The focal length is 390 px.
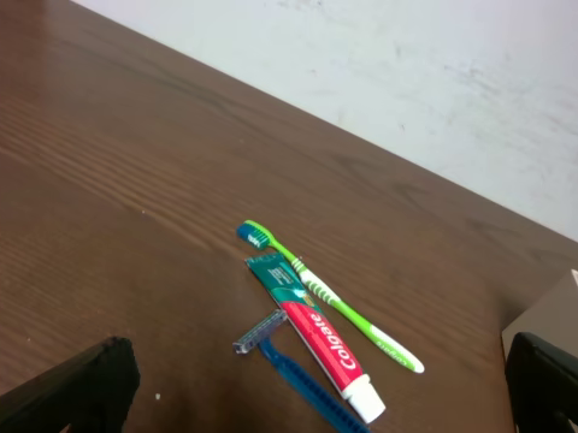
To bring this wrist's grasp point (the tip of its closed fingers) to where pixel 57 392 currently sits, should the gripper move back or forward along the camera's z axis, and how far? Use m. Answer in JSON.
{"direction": "back", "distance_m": 0.021}

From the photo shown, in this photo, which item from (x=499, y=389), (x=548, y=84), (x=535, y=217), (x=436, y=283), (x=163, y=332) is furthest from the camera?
(x=535, y=217)

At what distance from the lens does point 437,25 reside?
1.586 feet

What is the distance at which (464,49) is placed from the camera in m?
0.489

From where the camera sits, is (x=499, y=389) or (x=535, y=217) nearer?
(x=499, y=389)

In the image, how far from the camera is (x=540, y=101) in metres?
0.494

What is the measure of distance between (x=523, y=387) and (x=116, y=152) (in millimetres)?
373

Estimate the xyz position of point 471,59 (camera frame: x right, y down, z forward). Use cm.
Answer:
(23.7, -20.4, 49.2)

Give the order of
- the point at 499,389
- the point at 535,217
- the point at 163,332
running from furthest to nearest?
1. the point at 535,217
2. the point at 499,389
3. the point at 163,332

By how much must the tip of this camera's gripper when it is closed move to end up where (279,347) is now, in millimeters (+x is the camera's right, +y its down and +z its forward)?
(-11, 55, 172)

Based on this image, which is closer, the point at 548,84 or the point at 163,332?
the point at 163,332

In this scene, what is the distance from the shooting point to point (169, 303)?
268 mm

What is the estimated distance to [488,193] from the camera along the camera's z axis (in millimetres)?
583

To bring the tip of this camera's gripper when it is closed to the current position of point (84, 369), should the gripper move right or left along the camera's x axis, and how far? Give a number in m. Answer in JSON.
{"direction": "left", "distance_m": 0.047}

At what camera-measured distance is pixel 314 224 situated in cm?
39.0

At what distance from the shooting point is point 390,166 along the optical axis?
55.2 centimetres

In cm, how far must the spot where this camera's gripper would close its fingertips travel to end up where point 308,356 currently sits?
18.4

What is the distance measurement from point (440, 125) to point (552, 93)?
0.144m

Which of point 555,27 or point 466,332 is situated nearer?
point 466,332

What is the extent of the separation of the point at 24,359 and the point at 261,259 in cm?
16.1

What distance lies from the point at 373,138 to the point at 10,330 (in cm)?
49.8

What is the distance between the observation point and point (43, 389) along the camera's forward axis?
0.072m

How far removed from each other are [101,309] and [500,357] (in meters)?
0.320

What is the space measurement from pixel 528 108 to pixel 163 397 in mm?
542

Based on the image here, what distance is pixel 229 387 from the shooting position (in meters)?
0.236

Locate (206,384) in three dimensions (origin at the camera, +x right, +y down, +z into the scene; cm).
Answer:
(-4.9, 10.0, 23.4)

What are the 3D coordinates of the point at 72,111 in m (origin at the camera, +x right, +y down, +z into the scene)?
(-0.213, -0.105, 0.399)
